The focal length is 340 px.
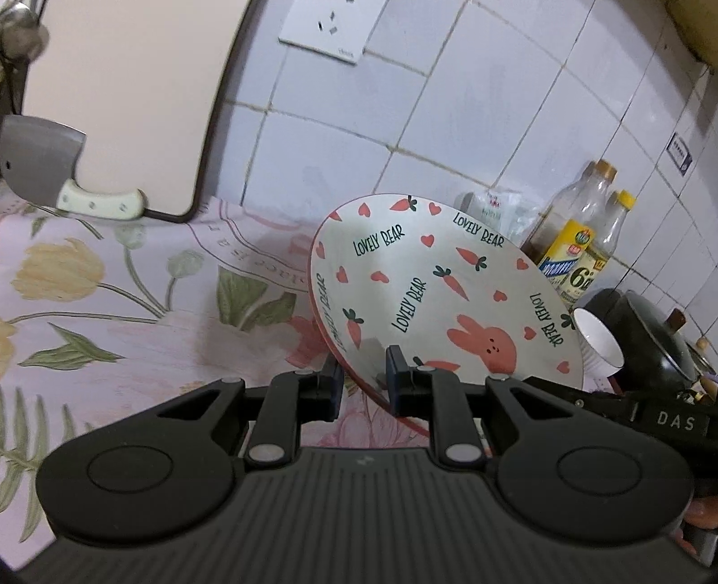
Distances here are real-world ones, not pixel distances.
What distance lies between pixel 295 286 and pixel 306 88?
0.688ft

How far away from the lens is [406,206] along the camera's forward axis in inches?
9.61

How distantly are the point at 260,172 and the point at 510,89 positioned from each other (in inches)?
12.60

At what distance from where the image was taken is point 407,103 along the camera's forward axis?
0.33m

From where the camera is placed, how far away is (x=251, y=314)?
0.28 m

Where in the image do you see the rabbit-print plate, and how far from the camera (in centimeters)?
[431, 288], 22.4 centimeters

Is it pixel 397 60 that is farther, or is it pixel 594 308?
pixel 594 308

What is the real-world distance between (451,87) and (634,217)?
0.46 m

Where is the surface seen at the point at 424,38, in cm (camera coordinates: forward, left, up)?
(27.8, -7.0, 26.8)

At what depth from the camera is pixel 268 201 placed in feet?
1.29

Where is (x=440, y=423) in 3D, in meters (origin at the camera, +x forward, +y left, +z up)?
(0.072, -0.019, -0.031)

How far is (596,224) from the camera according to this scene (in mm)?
411

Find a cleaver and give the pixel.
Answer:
[44,166]

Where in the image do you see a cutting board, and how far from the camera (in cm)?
(125,103), 23.6 cm

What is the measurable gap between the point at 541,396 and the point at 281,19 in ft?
1.21

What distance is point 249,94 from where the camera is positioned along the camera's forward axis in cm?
30.1

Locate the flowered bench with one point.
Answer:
(112, 306)

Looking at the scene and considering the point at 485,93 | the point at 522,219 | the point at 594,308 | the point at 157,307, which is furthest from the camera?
the point at 594,308

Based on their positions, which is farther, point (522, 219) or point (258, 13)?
point (522, 219)

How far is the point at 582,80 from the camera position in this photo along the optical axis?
30.6 cm

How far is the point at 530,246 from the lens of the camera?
472 millimetres
